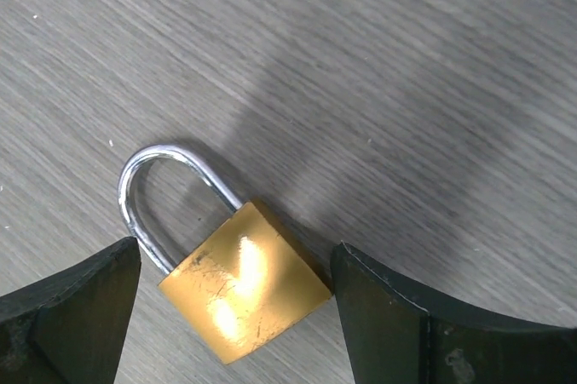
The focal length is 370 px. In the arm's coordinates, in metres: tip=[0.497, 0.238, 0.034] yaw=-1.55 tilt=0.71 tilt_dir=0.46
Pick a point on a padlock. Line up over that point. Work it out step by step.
Padlock: pixel (246, 287)
Spot straight below the gripper: (234, 247)
Gap right in the image ≈ 0.006 m
Gap up in the image ≈ -0.016 m
Image right, in the arm's axes = (cos(yaw), sin(yaw)) = (cos(-1.55), sin(-1.55)) = (0.021, -1.000)
Image up, in the arm's axes = (-sin(yaw), cos(yaw)) = (1.000, 0.021)
Move = gap right * image right + gap up * image up = 0.006 * (0.021, -1.000) + (-0.016) * (1.000, 0.021) = (-0.016, -0.006) m
New position = tip + move = (0.497, 0.238) + (-0.016, -0.006) = (0.481, 0.232) m
Distance to move = sqrt((-0.016)^2 + (-0.006)^2) = 0.017 m
Already lined up (within 0.02 m)? 0.017 < 0.02, so yes
